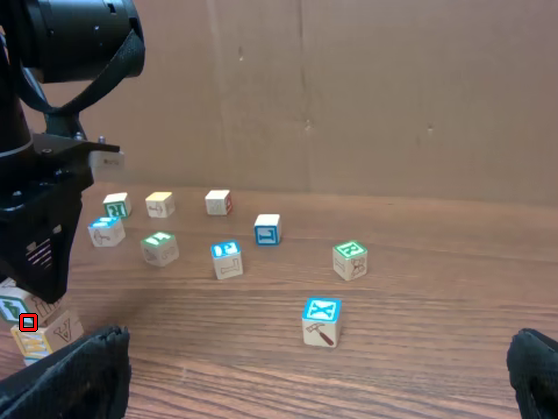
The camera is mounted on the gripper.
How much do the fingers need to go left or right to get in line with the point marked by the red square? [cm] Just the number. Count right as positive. -22.2
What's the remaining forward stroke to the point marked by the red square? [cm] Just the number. 14.1
